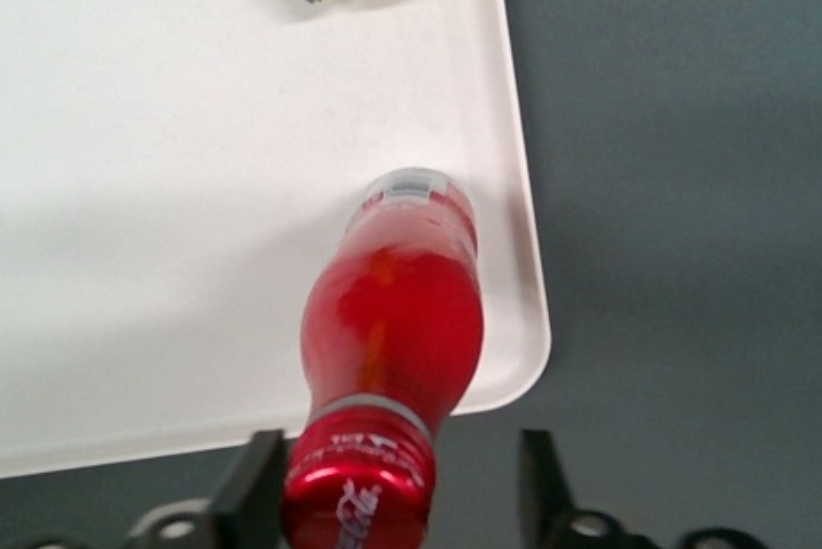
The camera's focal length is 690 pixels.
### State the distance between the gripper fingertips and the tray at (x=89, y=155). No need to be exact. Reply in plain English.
The tray at (x=89, y=155) is 21 centimeters away.

